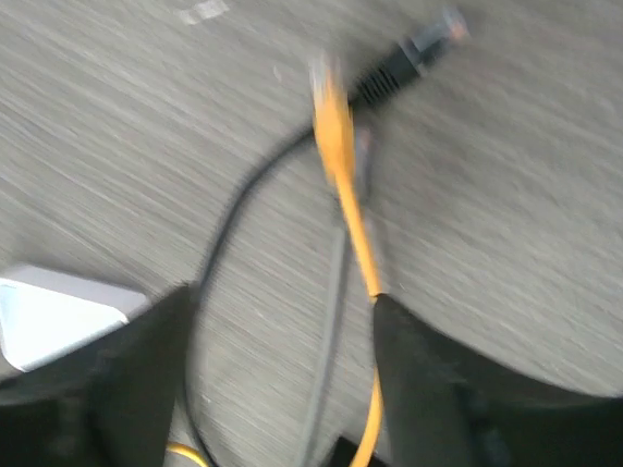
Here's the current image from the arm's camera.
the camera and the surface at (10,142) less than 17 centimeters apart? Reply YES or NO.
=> NO
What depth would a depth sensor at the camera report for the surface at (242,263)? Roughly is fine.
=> About 24 centimeters
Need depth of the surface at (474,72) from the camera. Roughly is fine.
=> About 18 centimeters
